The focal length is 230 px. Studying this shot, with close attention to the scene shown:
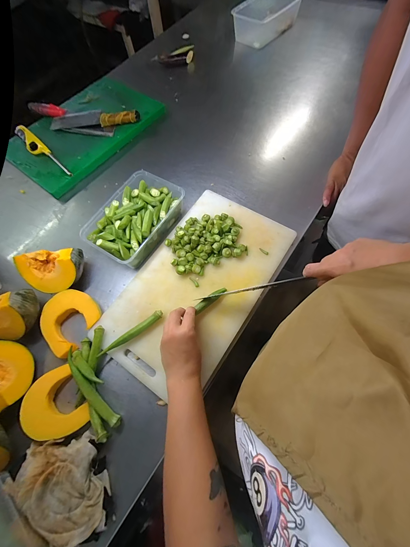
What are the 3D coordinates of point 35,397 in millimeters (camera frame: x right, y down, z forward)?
(-293, 214, 394)

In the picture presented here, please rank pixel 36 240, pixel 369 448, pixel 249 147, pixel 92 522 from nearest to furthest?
pixel 369 448, pixel 92 522, pixel 36 240, pixel 249 147

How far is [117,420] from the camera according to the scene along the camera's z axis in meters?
0.400

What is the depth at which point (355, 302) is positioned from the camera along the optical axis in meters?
0.207

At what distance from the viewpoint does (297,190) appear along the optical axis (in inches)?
23.37

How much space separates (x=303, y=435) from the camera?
0.168 metres

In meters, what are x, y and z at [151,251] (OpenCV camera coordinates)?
(-0.127, -0.053, 0.545)

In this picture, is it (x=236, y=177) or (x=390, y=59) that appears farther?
(x=236, y=177)

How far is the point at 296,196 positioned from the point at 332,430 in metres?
0.543

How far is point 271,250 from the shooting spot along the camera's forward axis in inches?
19.87

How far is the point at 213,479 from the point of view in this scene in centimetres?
27.0

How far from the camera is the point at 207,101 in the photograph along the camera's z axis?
808mm

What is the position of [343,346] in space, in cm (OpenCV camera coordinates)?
(12.0, 6.3, 19.7)

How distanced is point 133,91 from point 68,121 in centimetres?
24.4

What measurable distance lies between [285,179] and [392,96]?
31.4 centimetres

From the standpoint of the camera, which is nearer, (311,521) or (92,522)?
(311,521)

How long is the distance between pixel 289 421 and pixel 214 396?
1072mm

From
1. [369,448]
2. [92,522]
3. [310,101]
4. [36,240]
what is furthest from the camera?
[310,101]

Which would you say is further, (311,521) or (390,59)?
(390,59)

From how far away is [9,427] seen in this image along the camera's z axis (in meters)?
0.386

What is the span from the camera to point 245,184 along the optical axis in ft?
1.998

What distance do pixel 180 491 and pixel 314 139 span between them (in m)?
0.826

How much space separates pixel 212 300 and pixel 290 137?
55.3cm
